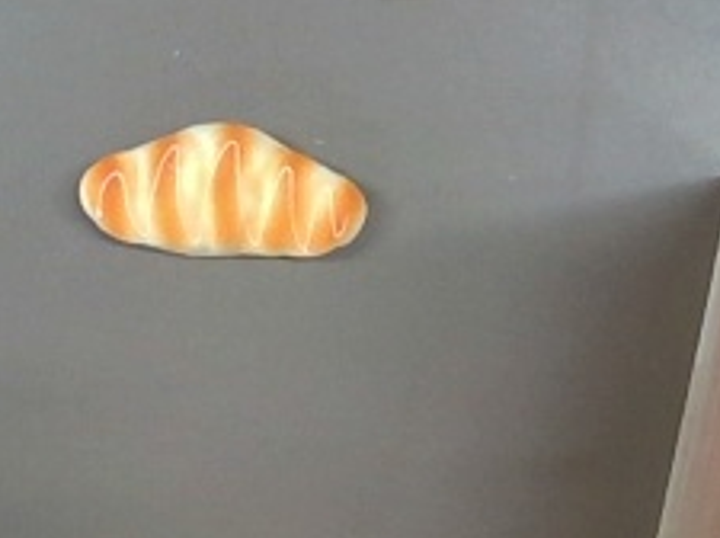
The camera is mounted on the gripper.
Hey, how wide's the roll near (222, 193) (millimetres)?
63 millimetres.

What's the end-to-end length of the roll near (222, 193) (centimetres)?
14 centimetres.

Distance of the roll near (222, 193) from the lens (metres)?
0.58 metres.

